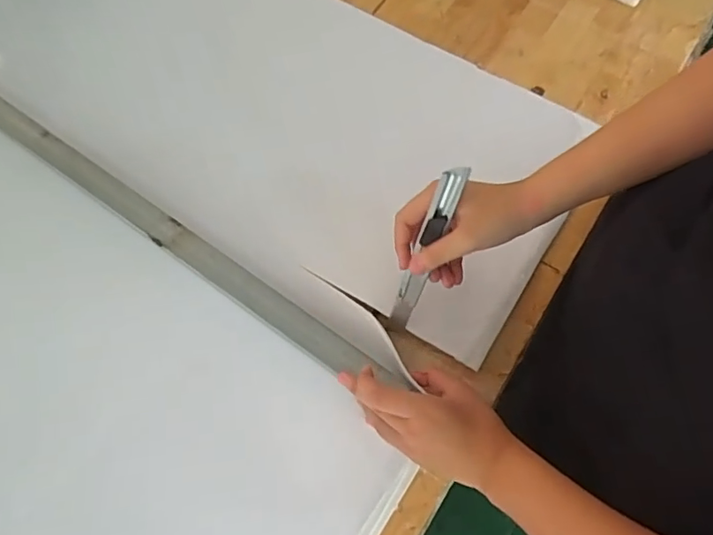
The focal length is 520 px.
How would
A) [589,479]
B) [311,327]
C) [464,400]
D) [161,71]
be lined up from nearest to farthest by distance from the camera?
[589,479]
[464,400]
[311,327]
[161,71]

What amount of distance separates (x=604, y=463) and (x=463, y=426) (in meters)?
0.097

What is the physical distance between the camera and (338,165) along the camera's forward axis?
25.10 inches

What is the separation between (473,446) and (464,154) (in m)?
0.356

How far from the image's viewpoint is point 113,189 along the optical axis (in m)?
0.545

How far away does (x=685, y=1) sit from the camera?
648 mm

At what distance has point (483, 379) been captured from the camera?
1.596 ft

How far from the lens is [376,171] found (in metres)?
0.642

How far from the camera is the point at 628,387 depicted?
350mm

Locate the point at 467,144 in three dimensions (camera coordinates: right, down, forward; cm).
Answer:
(13.1, -14.5, 61.7)

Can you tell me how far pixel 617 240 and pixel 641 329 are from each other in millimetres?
87

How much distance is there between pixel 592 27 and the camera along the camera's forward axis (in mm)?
631

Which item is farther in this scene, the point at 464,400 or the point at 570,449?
the point at 464,400

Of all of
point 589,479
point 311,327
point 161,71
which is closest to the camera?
point 589,479

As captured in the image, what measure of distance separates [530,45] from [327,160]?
0.911ft

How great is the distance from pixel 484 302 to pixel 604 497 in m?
0.196

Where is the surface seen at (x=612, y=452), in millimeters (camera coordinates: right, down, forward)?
(173, 125, 353)

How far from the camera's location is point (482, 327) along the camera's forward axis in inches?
19.37

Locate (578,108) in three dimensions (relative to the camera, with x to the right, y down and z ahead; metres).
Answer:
(0.253, -0.181, 0.596)

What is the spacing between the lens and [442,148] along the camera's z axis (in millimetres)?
623

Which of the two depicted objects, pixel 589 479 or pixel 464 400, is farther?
pixel 464 400

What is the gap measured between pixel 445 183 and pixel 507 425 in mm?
198

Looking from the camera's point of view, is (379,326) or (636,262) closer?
(636,262)
